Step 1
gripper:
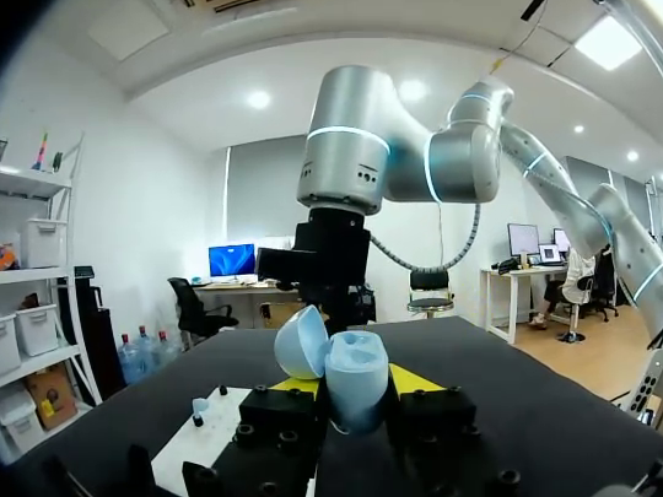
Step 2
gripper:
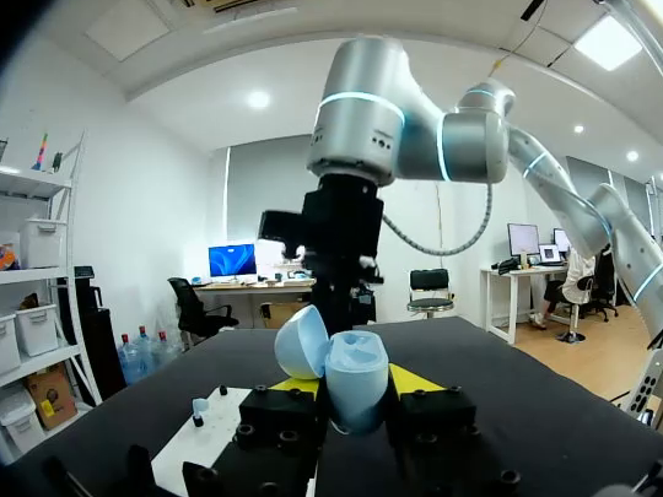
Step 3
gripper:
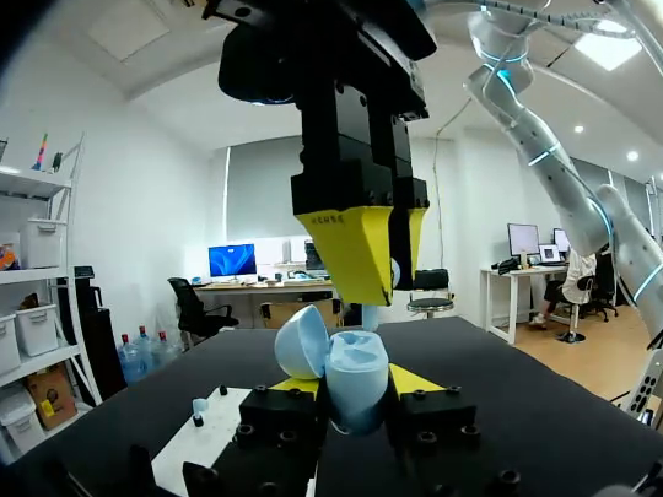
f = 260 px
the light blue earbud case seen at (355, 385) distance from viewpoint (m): 0.09
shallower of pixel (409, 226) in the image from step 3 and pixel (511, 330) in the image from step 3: pixel (409, 226) in the image from step 3
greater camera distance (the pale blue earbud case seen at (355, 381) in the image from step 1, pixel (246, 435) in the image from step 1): pale blue earbud case seen at (355, 381) in the image from step 1
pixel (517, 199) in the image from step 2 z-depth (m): 2.41
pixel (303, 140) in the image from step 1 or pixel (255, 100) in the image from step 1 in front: pixel (255, 100) in the image from step 1
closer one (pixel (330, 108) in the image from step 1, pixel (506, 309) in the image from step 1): pixel (330, 108) in the image from step 1
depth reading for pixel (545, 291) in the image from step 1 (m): 2.07
